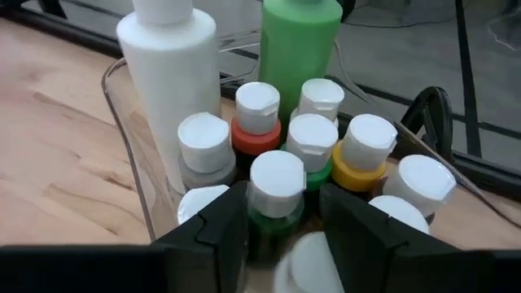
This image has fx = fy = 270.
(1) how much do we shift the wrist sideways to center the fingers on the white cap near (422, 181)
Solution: right 3 inches
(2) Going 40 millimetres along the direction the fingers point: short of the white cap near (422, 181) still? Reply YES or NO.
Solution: NO
